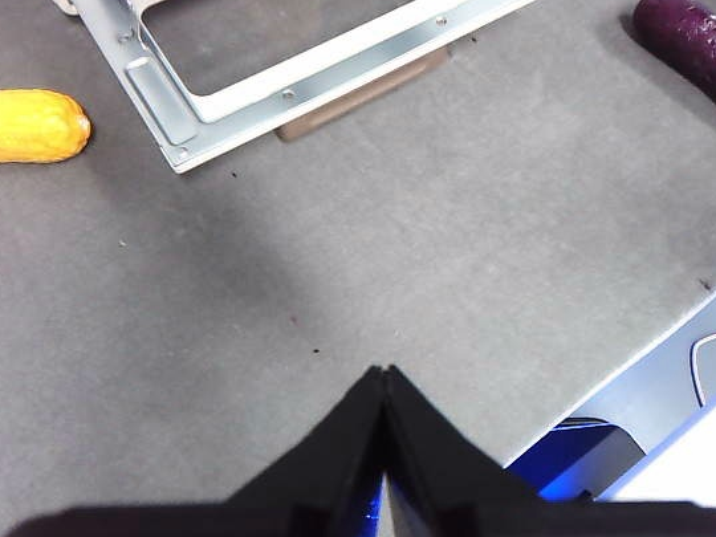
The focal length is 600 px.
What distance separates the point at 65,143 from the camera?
38.9cm

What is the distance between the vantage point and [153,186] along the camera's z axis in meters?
0.410

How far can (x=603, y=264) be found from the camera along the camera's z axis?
15.99 inches

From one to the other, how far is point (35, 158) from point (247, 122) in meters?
0.140

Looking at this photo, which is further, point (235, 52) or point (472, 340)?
point (235, 52)

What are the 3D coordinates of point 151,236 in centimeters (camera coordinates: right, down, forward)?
(-13.4, -2.1, 39.8)

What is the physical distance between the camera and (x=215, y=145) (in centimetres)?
36.7

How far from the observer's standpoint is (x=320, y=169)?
42.1 centimetres

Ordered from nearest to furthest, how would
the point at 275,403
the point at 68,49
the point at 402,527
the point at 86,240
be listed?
the point at 402,527
the point at 275,403
the point at 86,240
the point at 68,49

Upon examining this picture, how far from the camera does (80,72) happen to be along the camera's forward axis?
439 millimetres

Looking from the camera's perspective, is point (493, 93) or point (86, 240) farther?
point (493, 93)

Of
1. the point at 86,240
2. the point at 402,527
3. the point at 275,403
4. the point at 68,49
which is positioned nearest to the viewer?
the point at 402,527

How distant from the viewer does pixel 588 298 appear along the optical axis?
0.397 meters

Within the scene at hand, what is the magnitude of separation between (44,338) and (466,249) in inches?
10.60

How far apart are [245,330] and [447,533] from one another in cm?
32.4

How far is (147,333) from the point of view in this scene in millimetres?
376

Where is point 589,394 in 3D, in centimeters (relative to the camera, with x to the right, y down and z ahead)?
(14.6, 8.0, 37.6)

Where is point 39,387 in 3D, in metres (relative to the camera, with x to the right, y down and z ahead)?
(-0.186, 0.070, 0.363)

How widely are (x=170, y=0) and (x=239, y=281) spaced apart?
234 millimetres

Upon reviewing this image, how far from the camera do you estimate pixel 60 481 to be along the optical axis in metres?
0.346

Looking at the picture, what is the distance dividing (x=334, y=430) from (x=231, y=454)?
0.906 feet

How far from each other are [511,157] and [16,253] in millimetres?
336
